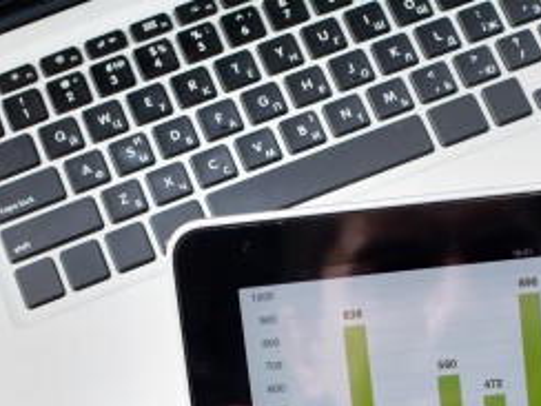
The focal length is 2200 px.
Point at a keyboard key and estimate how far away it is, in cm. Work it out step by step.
Pixel: (324, 169)
Endpoints: (211, 209), (426, 134)
Size in the image = sqrt((426 - 211)^2 + (209 - 134)^2) = 228 px
True size ≈ 9.0 cm
Depth = focal length * true size / size in the image = 2200 * 9.0 / 228 = 86.8 cm
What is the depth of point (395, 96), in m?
0.88
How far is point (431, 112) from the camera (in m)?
0.88
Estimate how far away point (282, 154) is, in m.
0.87
